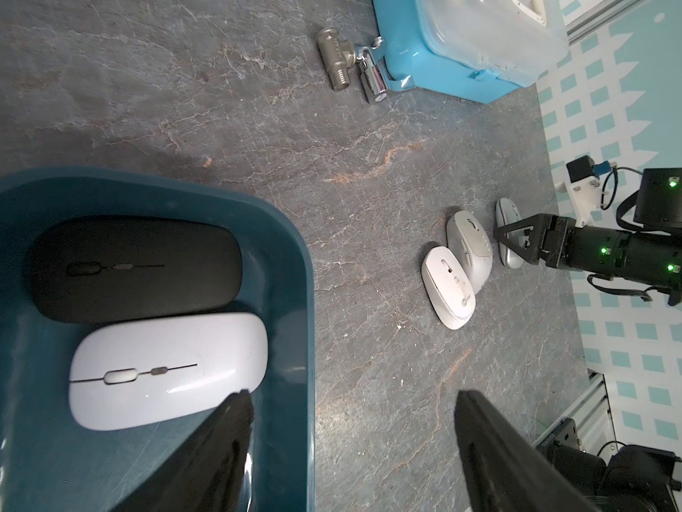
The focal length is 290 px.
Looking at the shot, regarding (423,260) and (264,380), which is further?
(423,260)

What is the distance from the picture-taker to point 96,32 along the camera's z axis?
20.3cm

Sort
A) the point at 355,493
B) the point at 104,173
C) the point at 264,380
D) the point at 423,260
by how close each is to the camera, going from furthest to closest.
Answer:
the point at 423,260 > the point at 355,493 > the point at 264,380 > the point at 104,173

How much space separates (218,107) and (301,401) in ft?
0.747

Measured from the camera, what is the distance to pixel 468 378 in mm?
374

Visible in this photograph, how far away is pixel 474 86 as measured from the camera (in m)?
0.417

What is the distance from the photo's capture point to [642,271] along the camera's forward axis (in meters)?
0.312

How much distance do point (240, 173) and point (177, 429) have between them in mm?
184

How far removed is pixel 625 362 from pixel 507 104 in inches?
22.35

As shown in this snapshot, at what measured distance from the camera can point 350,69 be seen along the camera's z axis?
321 mm

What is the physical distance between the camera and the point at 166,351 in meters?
0.181

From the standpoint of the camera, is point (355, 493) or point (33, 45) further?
point (355, 493)

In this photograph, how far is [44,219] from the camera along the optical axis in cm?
15.8

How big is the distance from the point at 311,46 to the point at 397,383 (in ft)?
1.153

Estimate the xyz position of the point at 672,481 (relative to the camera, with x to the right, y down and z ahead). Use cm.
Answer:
(39.7, 25.2, 33.7)

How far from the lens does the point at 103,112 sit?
0.200 metres

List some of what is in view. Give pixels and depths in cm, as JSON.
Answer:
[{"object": "black mouse", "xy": [134, 268], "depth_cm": 17.8}, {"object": "white mouse", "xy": [166, 364], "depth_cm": 17.9}]

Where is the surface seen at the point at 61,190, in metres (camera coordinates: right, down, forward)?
(-0.137, -0.030, 0.144)
